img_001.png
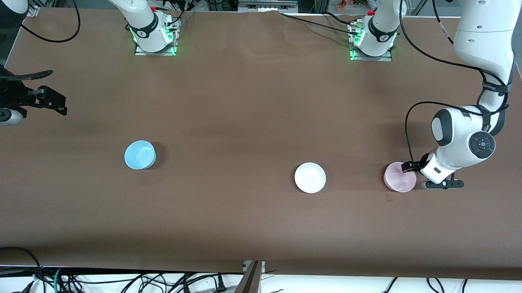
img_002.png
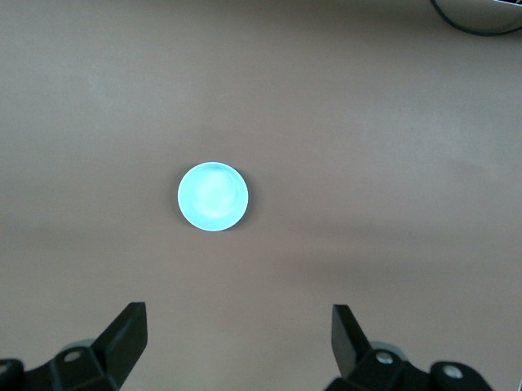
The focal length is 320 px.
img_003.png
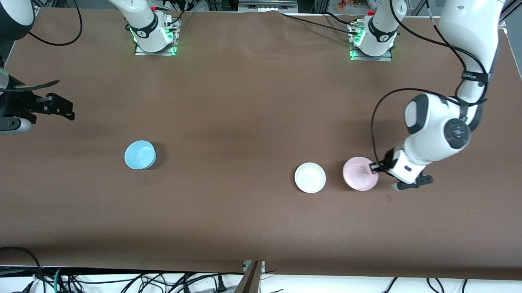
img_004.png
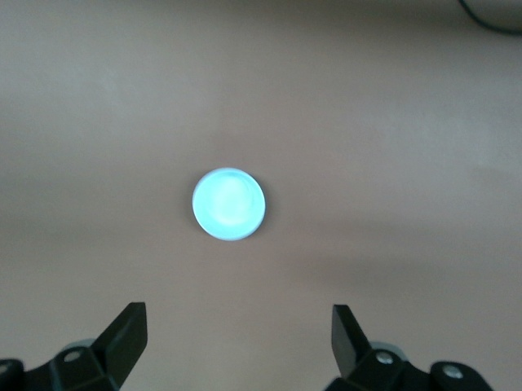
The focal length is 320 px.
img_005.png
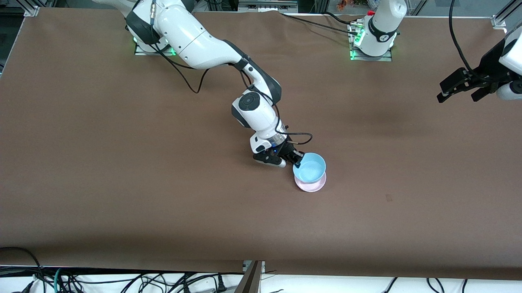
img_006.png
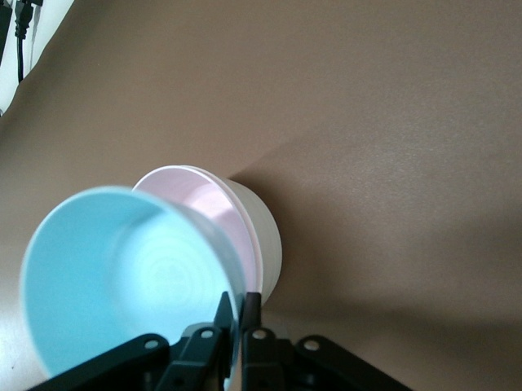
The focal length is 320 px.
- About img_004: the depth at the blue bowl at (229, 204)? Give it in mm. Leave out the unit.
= 560
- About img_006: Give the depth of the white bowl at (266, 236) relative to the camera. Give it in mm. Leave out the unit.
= 199
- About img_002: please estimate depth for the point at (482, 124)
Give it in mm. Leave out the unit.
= 586
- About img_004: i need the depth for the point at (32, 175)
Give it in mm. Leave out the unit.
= 553
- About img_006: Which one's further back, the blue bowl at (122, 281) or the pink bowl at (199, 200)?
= pink bowl
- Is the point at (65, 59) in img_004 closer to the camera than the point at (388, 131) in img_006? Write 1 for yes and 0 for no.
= 0
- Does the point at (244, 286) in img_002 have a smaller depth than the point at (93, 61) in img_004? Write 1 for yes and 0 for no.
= 0
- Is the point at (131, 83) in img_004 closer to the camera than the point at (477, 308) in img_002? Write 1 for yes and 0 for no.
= 1
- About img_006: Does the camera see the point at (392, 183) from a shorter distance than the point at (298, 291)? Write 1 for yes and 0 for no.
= 1
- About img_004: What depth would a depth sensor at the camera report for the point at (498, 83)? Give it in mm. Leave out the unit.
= 540
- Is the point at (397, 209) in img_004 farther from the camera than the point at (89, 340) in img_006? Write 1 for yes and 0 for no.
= 1
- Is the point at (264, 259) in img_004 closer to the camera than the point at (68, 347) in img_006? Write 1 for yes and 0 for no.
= 0
